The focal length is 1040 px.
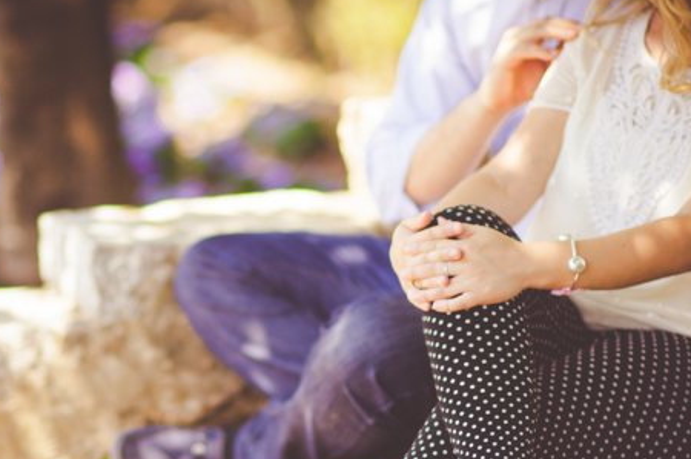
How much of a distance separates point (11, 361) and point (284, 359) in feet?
2.40

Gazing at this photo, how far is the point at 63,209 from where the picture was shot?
447 centimetres

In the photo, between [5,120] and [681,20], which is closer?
[681,20]

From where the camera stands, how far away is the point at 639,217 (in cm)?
214

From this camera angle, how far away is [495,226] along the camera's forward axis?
193cm

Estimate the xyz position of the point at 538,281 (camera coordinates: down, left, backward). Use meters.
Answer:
(0.09, -0.34, -1.87)

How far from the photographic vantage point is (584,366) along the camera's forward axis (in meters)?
1.95

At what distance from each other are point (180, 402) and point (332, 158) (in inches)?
160

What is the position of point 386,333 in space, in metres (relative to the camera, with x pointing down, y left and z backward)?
(0.23, -0.09, -2.26)

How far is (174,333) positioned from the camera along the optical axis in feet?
9.55

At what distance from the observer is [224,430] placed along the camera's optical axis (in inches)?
108

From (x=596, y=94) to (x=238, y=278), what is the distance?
0.99 meters

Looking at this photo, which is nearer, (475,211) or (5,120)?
(475,211)

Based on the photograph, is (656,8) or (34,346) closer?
(656,8)

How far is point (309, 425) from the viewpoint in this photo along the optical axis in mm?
2385

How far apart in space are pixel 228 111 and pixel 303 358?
5.40m

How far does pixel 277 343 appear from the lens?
267cm

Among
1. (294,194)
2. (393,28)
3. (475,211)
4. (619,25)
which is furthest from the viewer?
(393,28)

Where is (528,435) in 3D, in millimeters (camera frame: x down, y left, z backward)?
(359, -317, -1822)

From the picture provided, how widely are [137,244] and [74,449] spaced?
0.60m

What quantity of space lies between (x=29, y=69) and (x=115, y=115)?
427 mm

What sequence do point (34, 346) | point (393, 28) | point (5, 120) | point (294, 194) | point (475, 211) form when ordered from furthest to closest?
point (393, 28) → point (5, 120) → point (294, 194) → point (34, 346) → point (475, 211)

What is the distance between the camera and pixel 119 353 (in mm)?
2838
